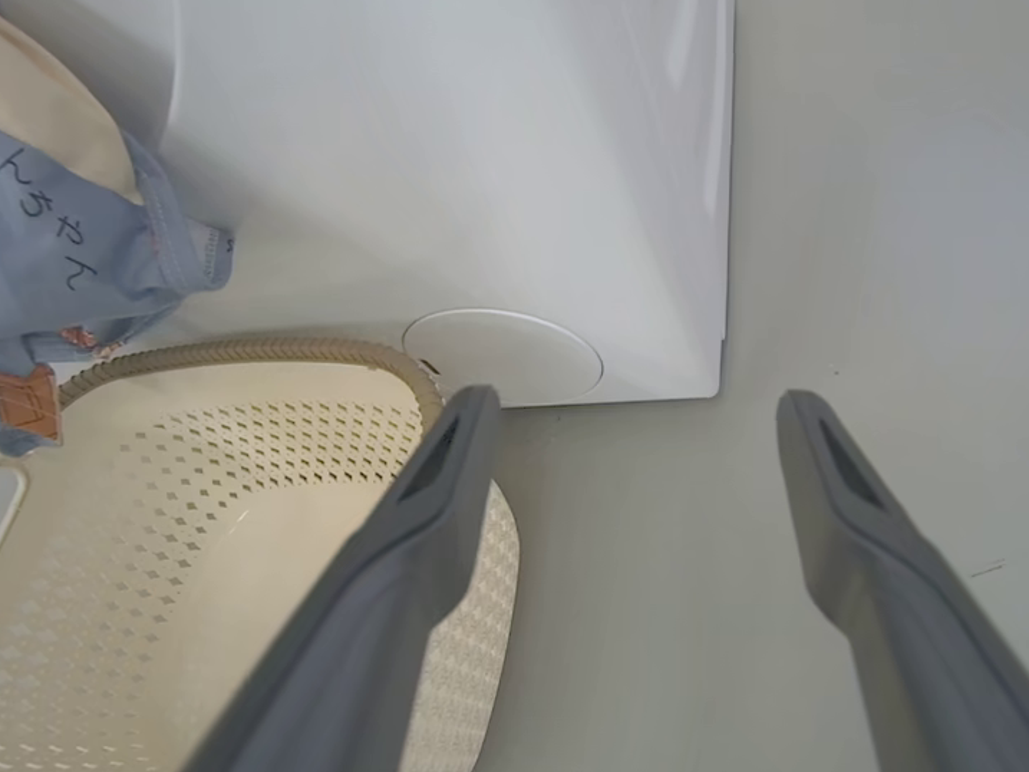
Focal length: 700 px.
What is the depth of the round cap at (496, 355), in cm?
37.9
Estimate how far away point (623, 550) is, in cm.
39.0
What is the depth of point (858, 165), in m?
0.49
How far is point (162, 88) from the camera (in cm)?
24.8
